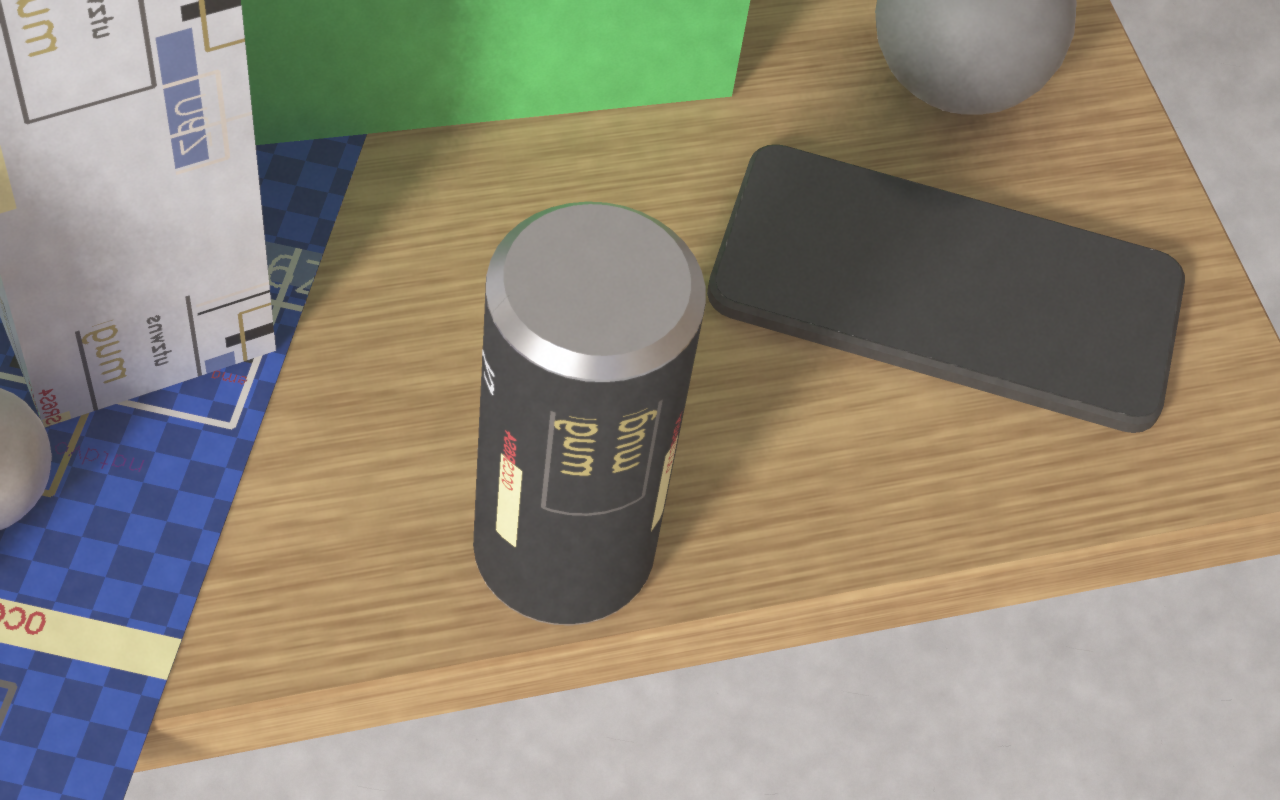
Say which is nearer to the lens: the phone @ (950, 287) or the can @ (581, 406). the can
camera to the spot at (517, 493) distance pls 0.530 m
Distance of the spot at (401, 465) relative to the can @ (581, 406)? 0.138 m
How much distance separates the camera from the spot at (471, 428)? 0.620 m
